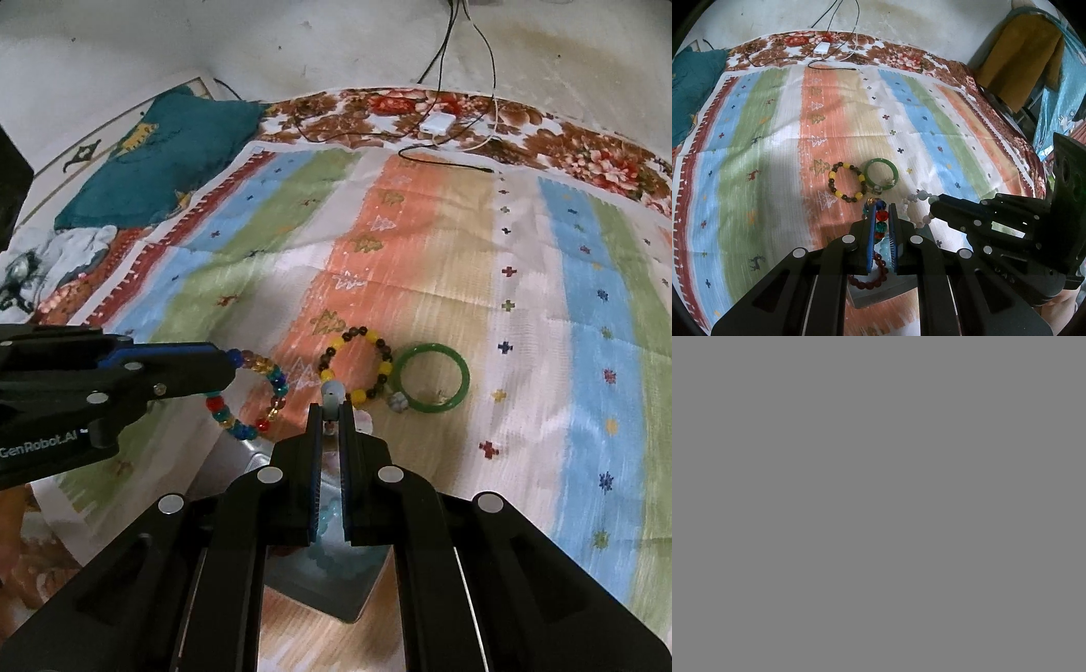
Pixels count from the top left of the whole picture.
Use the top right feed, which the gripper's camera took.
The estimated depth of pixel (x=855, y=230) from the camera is 8.9 centimetres.
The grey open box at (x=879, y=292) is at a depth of 20.4 centimetres.
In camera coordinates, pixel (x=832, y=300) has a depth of 4.0 centimetres.
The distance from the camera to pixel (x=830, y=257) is 6.4 centimetres.
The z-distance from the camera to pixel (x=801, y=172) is 27.5 centimetres.
